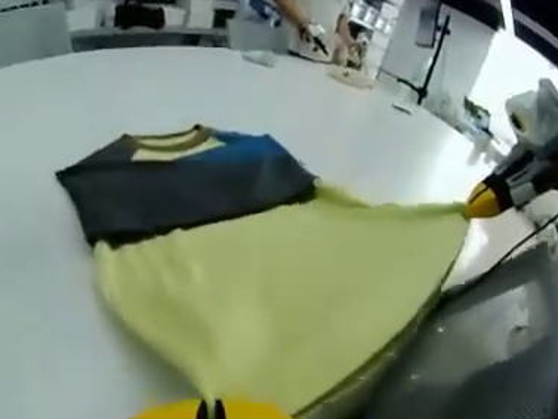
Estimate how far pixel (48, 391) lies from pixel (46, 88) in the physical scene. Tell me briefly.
As the crow flies, pixel (46, 88) to pixel (48, 391) is 67.2 centimetres.

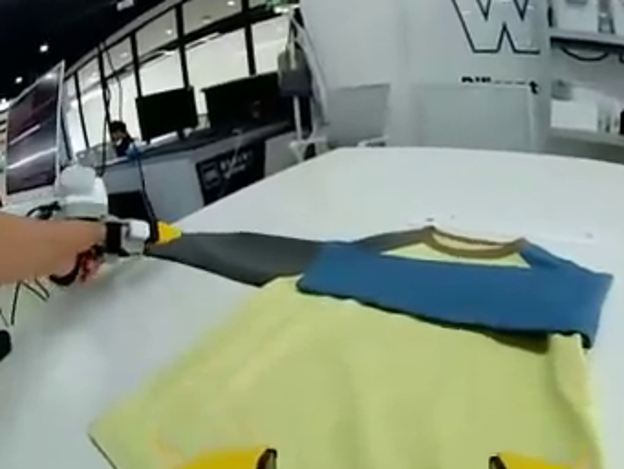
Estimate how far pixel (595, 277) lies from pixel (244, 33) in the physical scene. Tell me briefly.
As the crow flies, pixel (244, 33) to pixel (595, 277) is 407.4 centimetres.

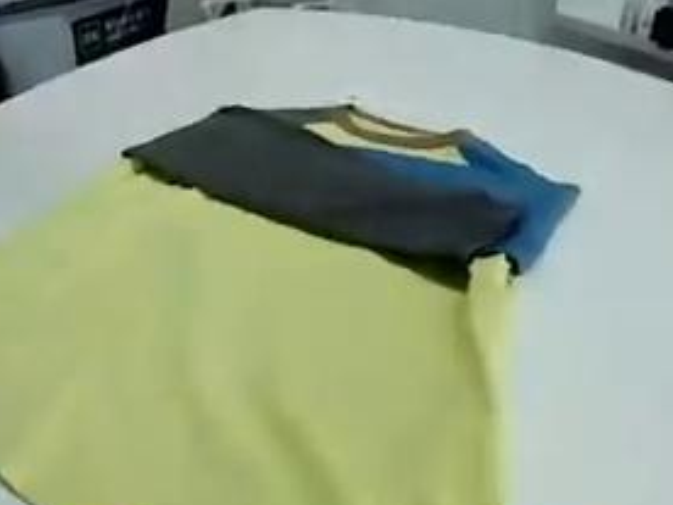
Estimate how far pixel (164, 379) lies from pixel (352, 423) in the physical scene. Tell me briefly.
As the crow flies, pixel (352, 423) to pixel (164, 379) is 8.8 centimetres.

